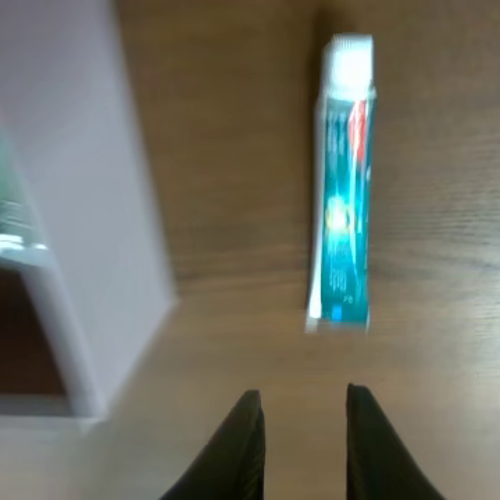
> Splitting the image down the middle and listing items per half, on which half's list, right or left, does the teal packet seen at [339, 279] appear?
right
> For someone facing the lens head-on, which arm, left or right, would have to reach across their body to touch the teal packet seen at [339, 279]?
right
